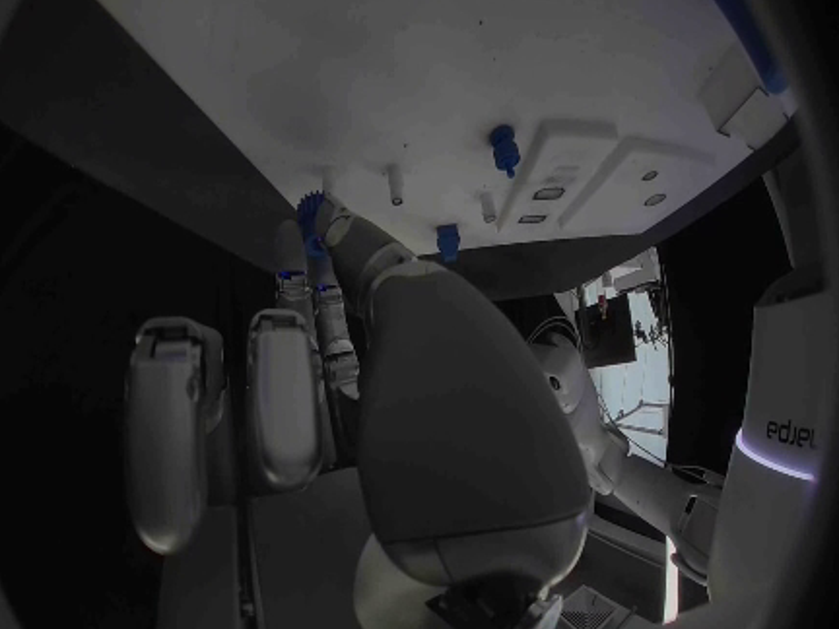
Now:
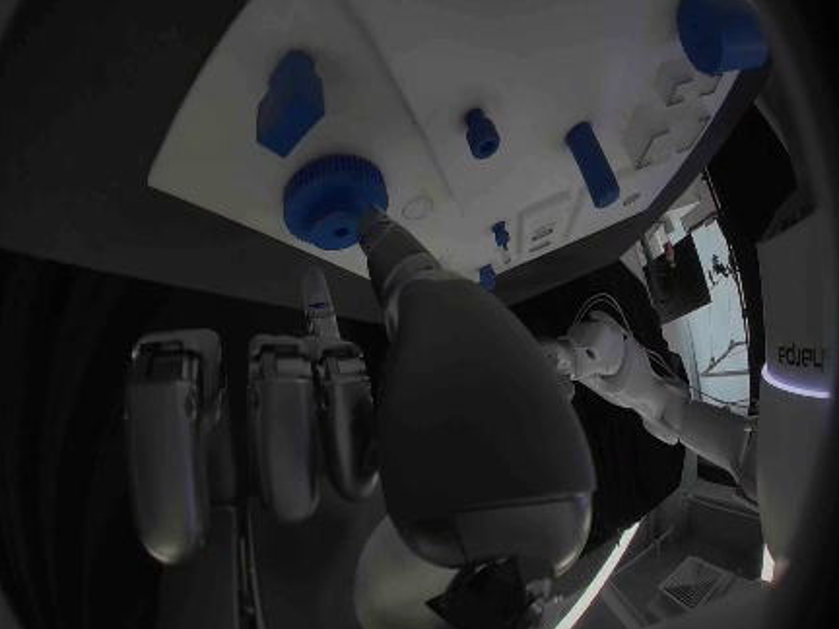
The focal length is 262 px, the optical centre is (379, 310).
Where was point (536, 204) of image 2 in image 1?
[570, 123]
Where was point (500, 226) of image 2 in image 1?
[507, 132]
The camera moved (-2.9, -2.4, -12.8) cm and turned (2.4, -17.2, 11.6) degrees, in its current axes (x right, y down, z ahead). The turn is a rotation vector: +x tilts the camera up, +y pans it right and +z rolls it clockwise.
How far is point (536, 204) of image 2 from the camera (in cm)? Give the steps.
Match in image 1: (570, 123)
Lens distortion: too large to triangulate
Depth ≈ 20.5 cm
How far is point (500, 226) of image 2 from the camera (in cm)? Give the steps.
Match in image 1: (507, 132)
Lens distortion: too large to triangulate
Depth ≈ 22.6 cm
